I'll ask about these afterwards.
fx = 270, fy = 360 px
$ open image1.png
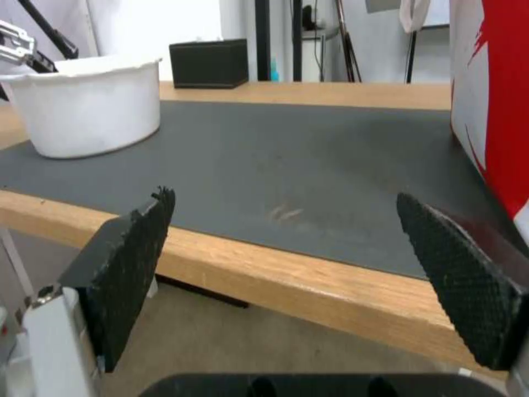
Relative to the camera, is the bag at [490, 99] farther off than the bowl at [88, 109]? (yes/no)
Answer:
no
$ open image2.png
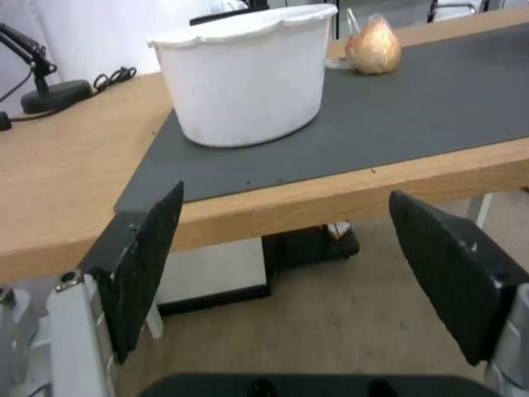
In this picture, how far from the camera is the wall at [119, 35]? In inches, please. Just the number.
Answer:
30.0
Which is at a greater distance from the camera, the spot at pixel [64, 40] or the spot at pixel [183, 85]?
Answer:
spot at pixel [64, 40]
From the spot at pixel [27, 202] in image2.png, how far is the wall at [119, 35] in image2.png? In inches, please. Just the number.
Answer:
24.4
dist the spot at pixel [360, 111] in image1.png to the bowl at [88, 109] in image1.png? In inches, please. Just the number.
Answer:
17.7
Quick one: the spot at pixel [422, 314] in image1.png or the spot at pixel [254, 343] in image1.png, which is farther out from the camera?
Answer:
spot at pixel [254, 343] in image1.png
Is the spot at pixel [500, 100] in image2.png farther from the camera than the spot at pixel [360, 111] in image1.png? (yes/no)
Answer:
no
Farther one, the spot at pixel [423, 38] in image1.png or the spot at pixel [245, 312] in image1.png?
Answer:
spot at pixel [423, 38] in image1.png
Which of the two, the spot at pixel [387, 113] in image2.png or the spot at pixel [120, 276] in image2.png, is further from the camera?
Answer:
spot at pixel [387, 113] in image2.png
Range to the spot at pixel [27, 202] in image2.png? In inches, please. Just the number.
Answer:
11.1
